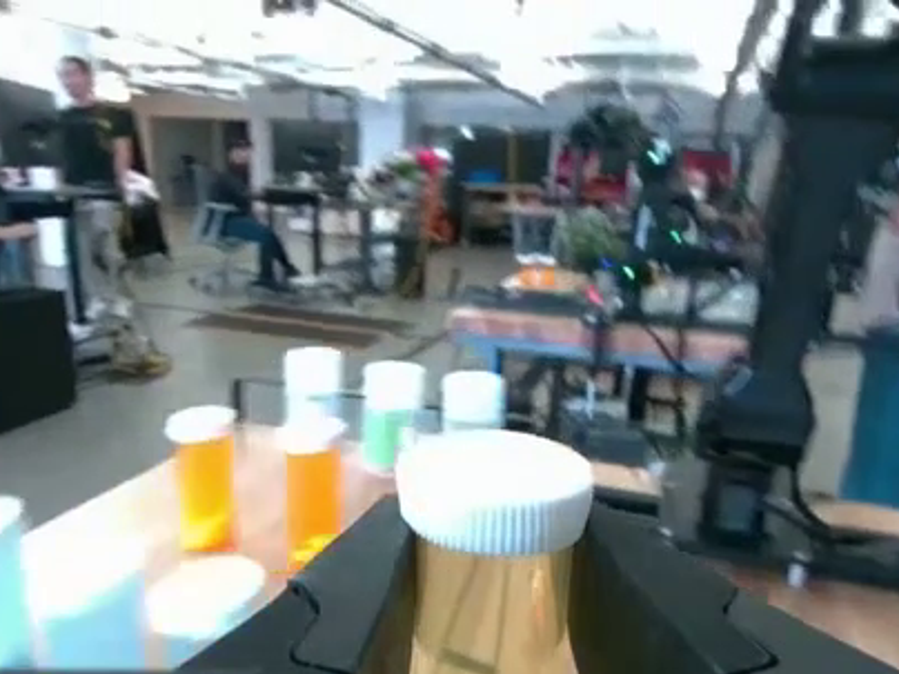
> To grasp the white cap at (497, 486), what opening width is needed, in cm?
2.5 cm.
